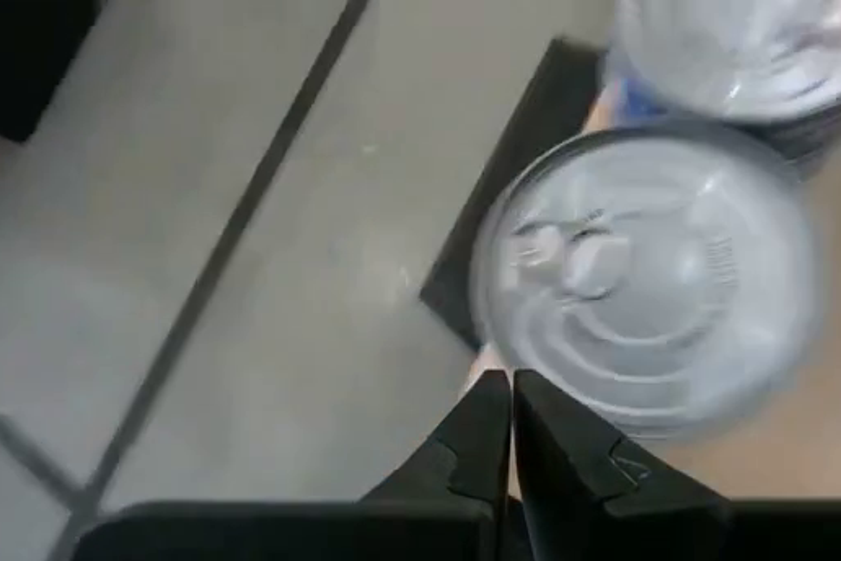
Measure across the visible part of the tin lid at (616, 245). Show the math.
Physical span ≈ 8.3 cm
Opposite edges: (511, 185), (802, 350)
Span in the image = sqrt((802 - 511)^2 + (350 - 185)^2) = 335 px
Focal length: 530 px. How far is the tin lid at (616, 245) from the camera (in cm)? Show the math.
Depth = focal length * physical span / span in the image = 530 * 8.3 / 335 = 13.1 cm
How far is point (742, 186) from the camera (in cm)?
13.0
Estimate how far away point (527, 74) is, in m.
1.31
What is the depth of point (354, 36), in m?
1.52
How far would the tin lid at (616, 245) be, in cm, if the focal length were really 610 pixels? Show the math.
Depth = focal length * physical span / span in the image = 610 * 8.3 / 335 = 15.1 cm
